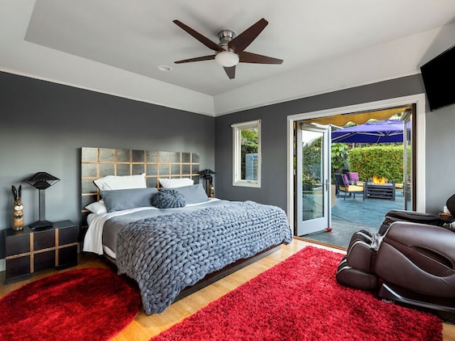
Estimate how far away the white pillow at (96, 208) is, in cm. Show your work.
Edges: (85, 208), (103, 202)
True span ≈ 26.7 cm
Span in the image = √((103 − 85)² + (208 − 202)²) = 19 px
Focal length ≈ 240 px
Depth = focal length × true span / span in the image = 240 × 26.7 / 19 = 337.3 cm
